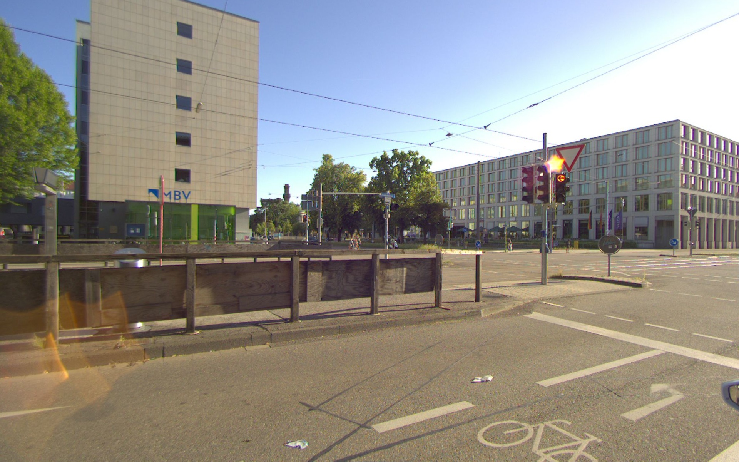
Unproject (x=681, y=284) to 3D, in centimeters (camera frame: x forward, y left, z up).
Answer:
(1161, -949, -148)

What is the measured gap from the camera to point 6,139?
22306 mm

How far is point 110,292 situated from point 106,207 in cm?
3488

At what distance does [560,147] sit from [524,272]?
551 centimetres

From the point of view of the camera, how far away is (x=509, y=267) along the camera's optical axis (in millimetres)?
17032

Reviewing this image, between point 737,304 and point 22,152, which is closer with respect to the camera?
point 737,304

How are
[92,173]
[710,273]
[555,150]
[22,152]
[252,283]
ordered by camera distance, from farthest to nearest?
[92,173] > [22,152] > [710,273] > [555,150] > [252,283]

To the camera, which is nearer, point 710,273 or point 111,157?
point 710,273

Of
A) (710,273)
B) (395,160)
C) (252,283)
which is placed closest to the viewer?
(252,283)

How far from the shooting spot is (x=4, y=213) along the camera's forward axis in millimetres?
53867

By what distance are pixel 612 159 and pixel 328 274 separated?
9055cm

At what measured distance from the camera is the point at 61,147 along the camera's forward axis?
26.8 metres

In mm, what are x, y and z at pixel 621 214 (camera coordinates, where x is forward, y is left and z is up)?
(77514, -50842, 3765)

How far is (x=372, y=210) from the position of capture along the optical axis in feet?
233

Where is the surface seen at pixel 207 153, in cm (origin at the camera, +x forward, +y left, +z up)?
(3678, 1602, 753)

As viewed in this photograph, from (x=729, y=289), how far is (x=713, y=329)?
645 cm

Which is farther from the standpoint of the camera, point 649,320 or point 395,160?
point 395,160

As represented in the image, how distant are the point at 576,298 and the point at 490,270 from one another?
670cm

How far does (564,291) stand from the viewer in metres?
9.64

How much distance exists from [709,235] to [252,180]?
90275 mm

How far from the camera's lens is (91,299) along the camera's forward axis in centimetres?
452

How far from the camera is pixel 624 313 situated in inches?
293

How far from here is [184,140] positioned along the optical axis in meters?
40.8
